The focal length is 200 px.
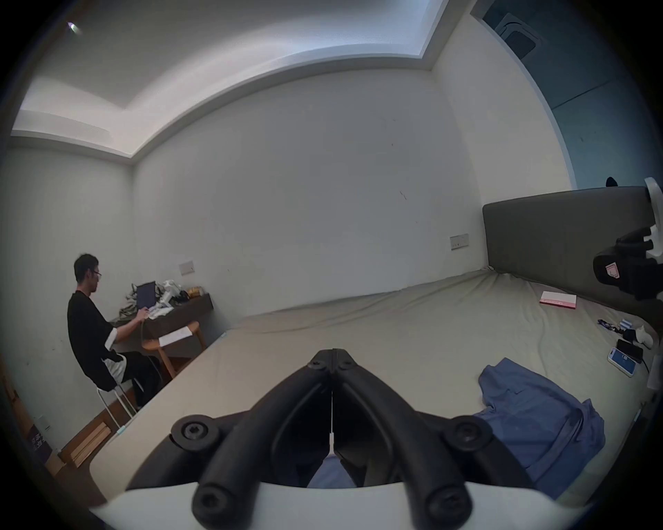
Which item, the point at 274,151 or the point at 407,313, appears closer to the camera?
the point at 407,313

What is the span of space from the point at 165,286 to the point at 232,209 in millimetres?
755

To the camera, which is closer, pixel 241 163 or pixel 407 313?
pixel 407 313

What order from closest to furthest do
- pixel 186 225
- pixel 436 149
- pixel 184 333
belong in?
pixel 184 333 → pixel 436 149 → pixel 186 225

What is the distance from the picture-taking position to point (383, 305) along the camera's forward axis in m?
1.13

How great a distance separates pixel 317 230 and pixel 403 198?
63.3cm

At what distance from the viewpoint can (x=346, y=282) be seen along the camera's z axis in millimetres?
1345

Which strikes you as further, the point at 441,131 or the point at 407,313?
the point at 441,131

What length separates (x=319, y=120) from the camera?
1.18 metres

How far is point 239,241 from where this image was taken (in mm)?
1335

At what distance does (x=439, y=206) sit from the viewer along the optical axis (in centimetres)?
124.1

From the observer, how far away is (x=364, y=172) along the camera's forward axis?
1.24 meters

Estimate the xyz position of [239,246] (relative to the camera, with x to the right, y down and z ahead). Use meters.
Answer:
(-0.678, -0.143, 1.340)

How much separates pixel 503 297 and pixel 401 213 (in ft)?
2.77

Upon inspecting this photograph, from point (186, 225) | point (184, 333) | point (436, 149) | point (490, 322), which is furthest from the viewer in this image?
point (186, 225)

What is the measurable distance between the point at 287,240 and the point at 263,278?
334 mm

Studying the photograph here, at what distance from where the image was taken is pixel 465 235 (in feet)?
4.13

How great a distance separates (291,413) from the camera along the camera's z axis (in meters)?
0.06

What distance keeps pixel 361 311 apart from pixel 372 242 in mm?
476

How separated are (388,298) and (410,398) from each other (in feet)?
2.67

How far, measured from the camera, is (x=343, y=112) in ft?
3.83

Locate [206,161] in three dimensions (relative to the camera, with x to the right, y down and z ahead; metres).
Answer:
(-1.032, -0.859, 1.248)

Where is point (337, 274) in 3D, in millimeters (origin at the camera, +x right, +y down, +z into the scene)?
(41, 59, 1340)
